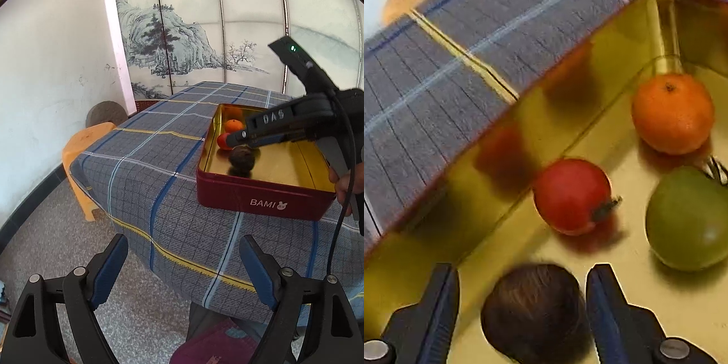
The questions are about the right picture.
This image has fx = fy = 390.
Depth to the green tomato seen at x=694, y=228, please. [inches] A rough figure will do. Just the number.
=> 5
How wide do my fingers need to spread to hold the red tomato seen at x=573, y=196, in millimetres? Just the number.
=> 31
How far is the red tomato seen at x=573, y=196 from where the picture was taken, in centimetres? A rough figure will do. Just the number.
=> 15
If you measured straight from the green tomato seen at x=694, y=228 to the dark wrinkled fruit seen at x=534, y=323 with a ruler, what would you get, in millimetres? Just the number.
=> 62
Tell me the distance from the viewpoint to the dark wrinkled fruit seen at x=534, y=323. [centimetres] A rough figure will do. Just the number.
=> 12
